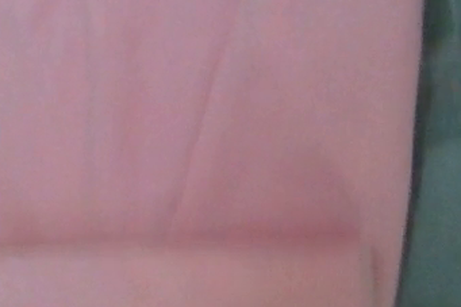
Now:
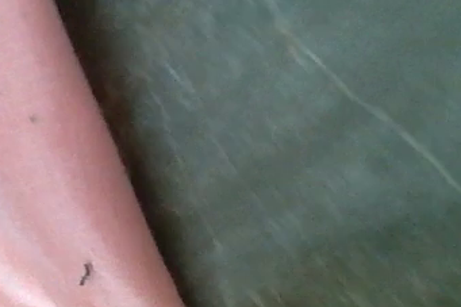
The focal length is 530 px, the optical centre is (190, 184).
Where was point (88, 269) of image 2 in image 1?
out of view
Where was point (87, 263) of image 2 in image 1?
out of view
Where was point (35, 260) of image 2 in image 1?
out of view
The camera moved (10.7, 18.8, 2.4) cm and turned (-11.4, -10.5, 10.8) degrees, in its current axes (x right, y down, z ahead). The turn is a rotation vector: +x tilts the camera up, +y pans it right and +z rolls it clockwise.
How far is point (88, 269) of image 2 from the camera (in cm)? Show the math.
Same point in image 1: out of view, so can't triangulate
Estimated depth ≈ 10.0 cm
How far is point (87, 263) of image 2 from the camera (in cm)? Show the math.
Same point in image 1: out of view, so can't triangulate
Estimated depth ≈ 10.0 cm
